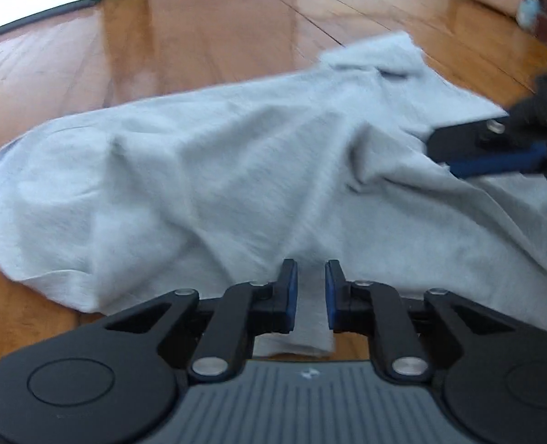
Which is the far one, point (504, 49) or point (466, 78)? point (504, 49)
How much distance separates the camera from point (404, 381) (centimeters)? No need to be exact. 6
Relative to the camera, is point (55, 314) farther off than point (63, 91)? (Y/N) N.
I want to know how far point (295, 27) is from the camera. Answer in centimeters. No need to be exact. 54
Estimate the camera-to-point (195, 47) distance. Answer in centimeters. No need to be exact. 48
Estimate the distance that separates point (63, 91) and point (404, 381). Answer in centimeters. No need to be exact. 52
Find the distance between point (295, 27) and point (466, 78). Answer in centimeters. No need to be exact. 31
